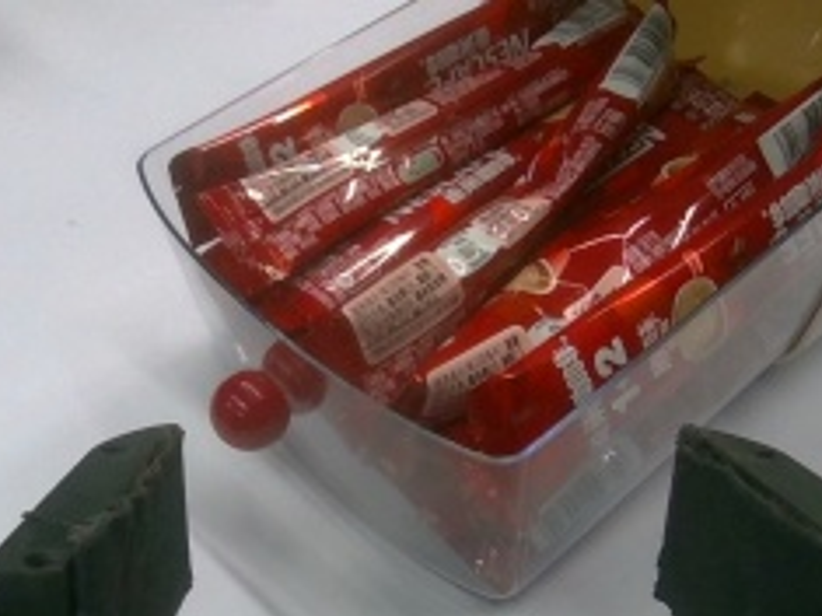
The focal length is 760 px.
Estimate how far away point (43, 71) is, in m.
0.349
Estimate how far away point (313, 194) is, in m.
0.182
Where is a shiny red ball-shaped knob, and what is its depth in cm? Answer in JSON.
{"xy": [250, 404], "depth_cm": 15.8}
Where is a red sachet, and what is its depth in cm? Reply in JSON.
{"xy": [533, 393], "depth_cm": 13.0}
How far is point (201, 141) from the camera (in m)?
0.182
